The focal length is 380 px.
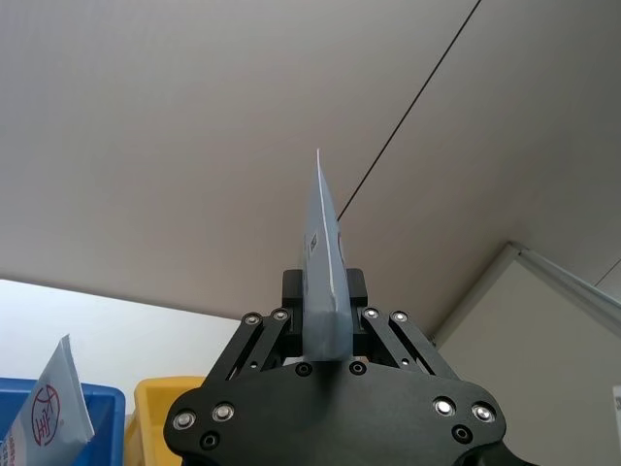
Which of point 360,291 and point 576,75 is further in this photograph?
point 576,75

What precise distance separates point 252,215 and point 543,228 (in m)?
0.633

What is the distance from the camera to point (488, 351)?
0.803 meters

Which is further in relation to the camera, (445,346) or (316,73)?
(445,346)

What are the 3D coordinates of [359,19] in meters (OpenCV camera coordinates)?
(0.062, -0.267, 0.472)

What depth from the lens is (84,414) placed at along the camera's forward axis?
0.229m

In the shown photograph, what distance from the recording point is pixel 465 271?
82.9 cm

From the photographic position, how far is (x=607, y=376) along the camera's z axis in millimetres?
634

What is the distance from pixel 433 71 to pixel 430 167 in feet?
0.510

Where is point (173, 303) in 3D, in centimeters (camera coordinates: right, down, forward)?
(-23.4, 11.8, 65.3)

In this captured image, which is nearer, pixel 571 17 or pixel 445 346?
pixel 571 17

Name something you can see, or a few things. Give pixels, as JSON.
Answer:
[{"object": "tube", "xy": [326, 263]}]

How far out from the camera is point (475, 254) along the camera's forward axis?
805mm

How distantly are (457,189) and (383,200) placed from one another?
145 mm

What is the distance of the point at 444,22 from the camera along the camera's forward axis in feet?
1.641

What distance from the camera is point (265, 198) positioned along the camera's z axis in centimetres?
59.1

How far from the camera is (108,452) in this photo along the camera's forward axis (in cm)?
36.6

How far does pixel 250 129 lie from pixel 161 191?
15.3 centimetres
